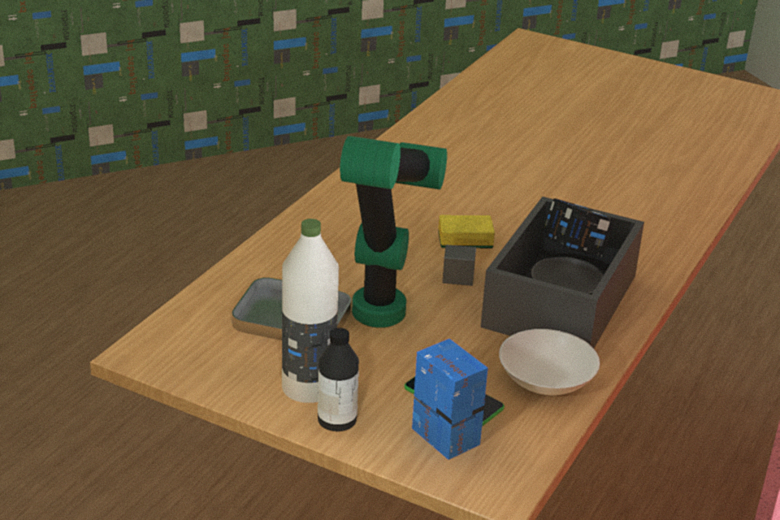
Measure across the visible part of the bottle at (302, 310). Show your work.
Actual span: about 8.5 cm
Edges: (282, 310), (336, 310)
Span in the image = 336 - 282 = 54 px
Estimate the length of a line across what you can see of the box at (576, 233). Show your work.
Actual span: about 8.0 cm
Edges: (571, 249), (585, 206)
Span in the image = sqrt((585 - 571)^2 + (249 - 206)^2) = 45 px
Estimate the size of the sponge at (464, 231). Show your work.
Actual span: about 10.9 cm
Edges: (438, 231), (494, 231)
Span in the image = 494 - 438 = 56 px
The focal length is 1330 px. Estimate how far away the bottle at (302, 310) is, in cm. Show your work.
Depth = focal length * actual span / span in the image = 1330 * 8.5 / 54 = 209.4 cm
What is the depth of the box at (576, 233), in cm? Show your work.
Depth = focal length * actual span / span in the image = 1330 * 8.0 / 45 = 236.4 cm
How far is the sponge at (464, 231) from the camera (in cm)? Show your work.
Depth = focal length * actual span / span in the image = 1330 * 10.9 / 56 = 258.9 cm
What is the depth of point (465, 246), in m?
2.482
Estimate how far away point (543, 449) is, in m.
2.079
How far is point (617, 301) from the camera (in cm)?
241.2
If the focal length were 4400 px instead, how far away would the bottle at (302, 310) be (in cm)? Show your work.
Depth = focal length * actual span / span in the image = 4400 * 8.5 / 54 = 692.6 cm
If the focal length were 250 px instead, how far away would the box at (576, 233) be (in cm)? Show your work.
Depth = focal length * actual span / span in the image = 250 * 8.0 / 45 = 44.4 cm
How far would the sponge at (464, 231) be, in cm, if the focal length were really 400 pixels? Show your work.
Depth = focal length * actual span / span in the image = 400 * 10.9 / 56 = 77.9 cm
